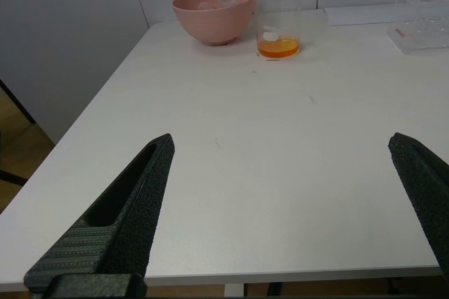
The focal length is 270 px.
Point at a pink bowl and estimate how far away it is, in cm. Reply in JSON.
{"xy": [214, 26], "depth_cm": 46.2}
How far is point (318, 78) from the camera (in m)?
0.40
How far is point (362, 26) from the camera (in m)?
0.51
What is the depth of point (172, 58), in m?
0.48
